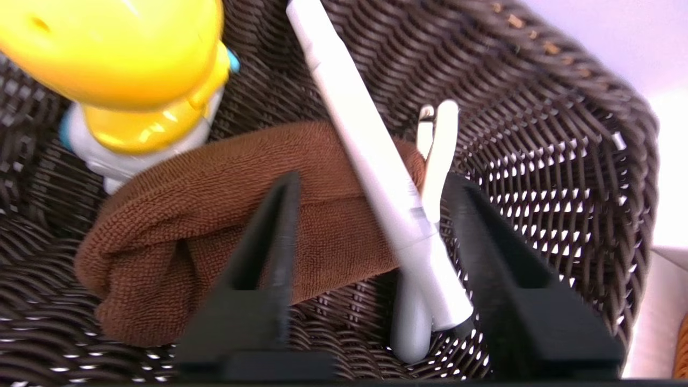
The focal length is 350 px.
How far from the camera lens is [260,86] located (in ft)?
0.689

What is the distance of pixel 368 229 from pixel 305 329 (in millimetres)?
81

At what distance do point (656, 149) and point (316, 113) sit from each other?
0.178 m

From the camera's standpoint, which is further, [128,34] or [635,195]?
[635,195]

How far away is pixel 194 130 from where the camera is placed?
0.152 m

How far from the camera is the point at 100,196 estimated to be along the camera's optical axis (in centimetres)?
17.1

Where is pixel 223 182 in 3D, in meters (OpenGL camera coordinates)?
(-0.039, 0.003, -0.115)

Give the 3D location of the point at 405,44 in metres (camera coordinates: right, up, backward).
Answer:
(0.033, 0.074, -0.175)

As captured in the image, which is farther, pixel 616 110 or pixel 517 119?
pixel 517 119

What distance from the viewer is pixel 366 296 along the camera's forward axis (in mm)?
216

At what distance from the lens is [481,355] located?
0.194 meters

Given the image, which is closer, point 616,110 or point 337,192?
point 337,192

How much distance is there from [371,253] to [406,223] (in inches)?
0.95

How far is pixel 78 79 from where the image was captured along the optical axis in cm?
8.2

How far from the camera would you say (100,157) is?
0.140 meters

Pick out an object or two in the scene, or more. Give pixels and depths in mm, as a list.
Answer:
- white pen-like stick [355, 123]: 137 mm
- folded brown cloth [215, 215]: 111 mm

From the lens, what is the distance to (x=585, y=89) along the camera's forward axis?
16.1 cm

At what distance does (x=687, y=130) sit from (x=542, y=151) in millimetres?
88
